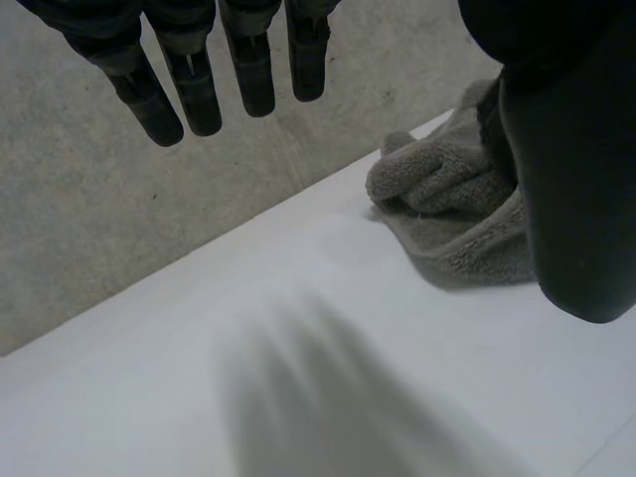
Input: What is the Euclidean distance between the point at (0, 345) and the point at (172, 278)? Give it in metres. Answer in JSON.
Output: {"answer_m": 0.261}
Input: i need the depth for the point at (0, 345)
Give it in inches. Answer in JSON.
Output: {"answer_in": 21.2}
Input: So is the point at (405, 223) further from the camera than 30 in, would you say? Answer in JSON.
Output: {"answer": false}
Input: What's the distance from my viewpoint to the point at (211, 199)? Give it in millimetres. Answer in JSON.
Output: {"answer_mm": 602}
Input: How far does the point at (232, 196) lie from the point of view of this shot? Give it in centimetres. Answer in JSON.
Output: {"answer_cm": 61.4}
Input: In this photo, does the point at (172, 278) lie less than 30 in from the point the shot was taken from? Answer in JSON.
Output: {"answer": true}
